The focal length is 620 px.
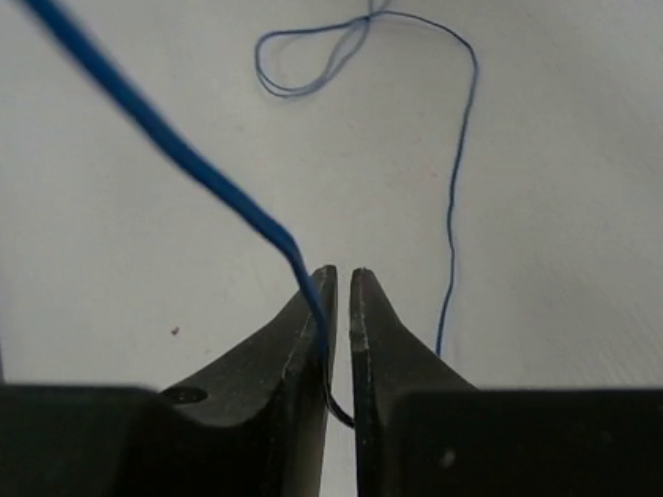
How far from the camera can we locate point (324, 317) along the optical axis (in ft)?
0.380

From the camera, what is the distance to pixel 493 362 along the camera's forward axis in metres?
0.288

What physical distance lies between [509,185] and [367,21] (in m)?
0.155

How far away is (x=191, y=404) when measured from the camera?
7.3 centimetres

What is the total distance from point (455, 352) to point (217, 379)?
8.97 inches

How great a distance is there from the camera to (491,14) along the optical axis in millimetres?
358

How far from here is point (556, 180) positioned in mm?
307

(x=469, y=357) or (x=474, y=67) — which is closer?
(x=469, y=357)

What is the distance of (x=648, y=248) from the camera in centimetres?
27.8

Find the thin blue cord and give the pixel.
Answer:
[147,128]

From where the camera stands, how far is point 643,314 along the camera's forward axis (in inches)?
10.60

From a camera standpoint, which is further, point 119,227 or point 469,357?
point 119,227

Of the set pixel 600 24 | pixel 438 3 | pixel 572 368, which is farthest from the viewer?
pixel 438 3

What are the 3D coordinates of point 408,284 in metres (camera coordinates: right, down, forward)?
(0.040, 0.018, 0.319)

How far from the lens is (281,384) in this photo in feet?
0.268

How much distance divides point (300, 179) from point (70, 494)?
0.341 m

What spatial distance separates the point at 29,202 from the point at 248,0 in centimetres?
21.4

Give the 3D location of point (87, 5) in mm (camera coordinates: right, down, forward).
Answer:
(-204, -203, 516)
